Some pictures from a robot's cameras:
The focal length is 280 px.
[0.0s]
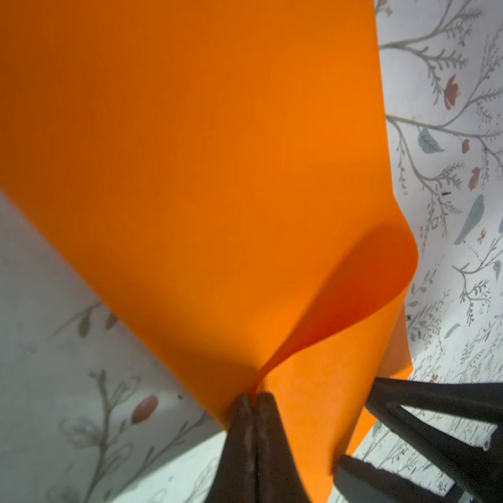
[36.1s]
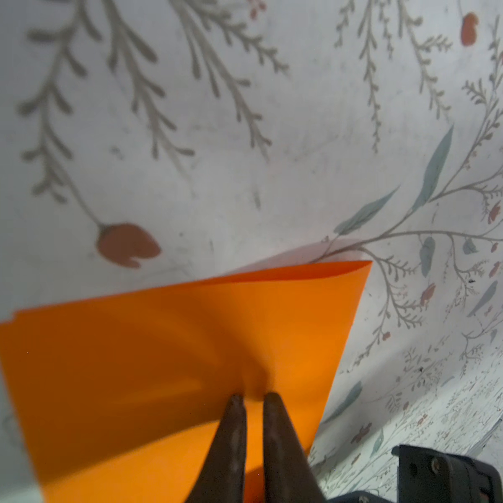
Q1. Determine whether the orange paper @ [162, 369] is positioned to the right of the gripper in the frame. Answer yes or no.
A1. no

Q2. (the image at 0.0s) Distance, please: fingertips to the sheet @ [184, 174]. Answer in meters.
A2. roughly 0.075 m

